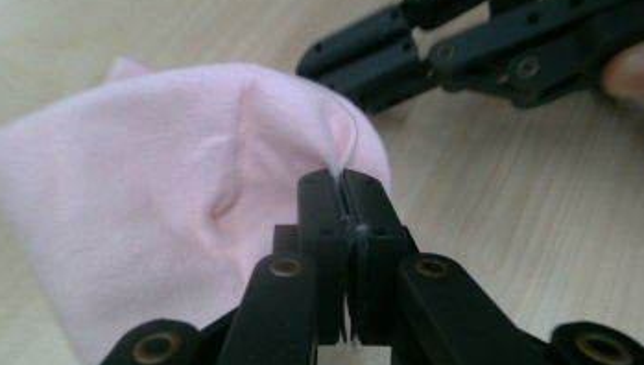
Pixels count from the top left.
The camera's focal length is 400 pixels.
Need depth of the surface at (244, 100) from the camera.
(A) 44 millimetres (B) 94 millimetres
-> (B) 94 millimetres
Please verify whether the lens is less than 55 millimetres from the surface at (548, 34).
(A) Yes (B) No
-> (B) No
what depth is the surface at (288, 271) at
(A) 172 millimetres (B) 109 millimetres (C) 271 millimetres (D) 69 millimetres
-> (D) 69 millimetres
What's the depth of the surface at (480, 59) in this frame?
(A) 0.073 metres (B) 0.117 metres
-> (B) 0.117 metres
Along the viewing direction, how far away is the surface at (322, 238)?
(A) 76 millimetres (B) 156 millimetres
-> (A) 76 millimetres
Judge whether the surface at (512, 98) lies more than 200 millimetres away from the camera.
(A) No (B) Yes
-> (A) No
